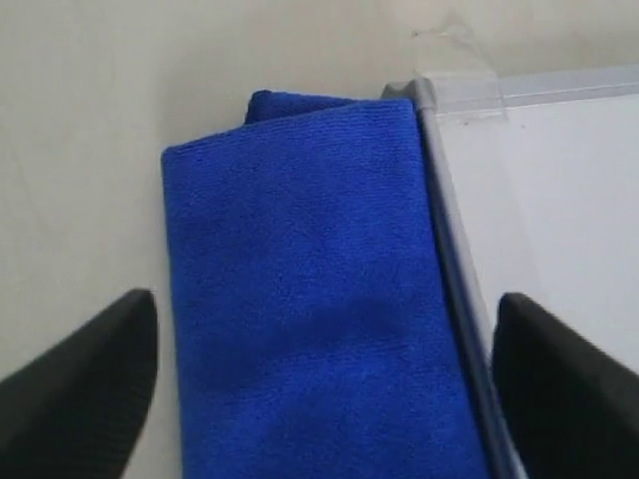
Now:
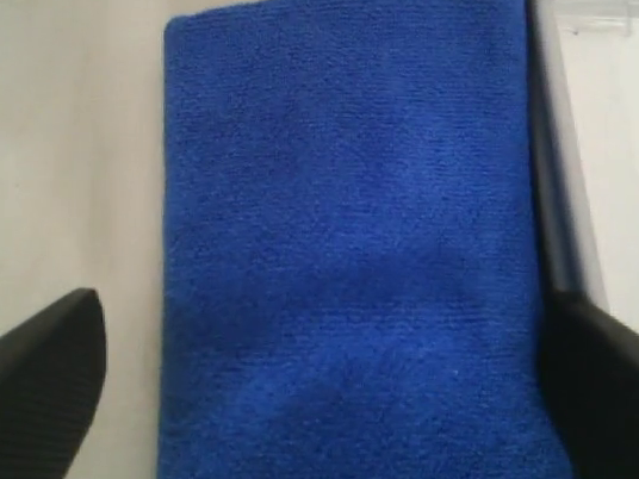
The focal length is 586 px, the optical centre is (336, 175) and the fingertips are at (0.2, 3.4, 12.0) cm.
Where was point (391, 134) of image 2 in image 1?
[329, 218]
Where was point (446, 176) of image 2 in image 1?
[372, 245]
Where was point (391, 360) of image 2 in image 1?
[342, 384]
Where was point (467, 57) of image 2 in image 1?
[379, 158]
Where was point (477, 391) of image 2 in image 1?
[406, 400]
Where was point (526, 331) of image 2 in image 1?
[439, 352]
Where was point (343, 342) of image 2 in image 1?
[306, 374]
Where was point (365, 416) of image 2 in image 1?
[327, 426]
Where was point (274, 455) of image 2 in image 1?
[266, 462]
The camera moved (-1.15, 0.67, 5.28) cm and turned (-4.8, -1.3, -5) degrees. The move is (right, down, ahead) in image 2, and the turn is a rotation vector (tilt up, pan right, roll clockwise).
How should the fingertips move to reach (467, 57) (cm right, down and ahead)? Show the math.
Same point in image 1: (379, 158)
Lens distortion: small
With the camera's turn undone = (379, 158) rotated by (4.8, 1.3, 5) degrees = (396, 113)
Parallax in x = 396 - 467 = -71 px
Pixels from centre = 396 - 336 = 60 px
Depth = (focal length * move right - pixels from centre * move ahead) / parallax = (586 * (-1.15) - 60 * 5.28) / (-71) = (-673.9 - 316.8) / (-71) = -990.7 / (-71) = 14.0 cm
Right of the camera = (x - centre x) * depth / focal length = (467 - 336) * 14.0 / 586 = 3.1 cm
Down from the camera = (y - centre y) * depth / focal length = (57 - 175) * 14.0 / 586 = -2.8 cm
Offset = (right, down, depth) - fingertips = (3.1, -2.8, 14.0) - (0.2, 3.4, 12.0) = (2.9, -6.2, 2.0) cm
Between the fingers? no
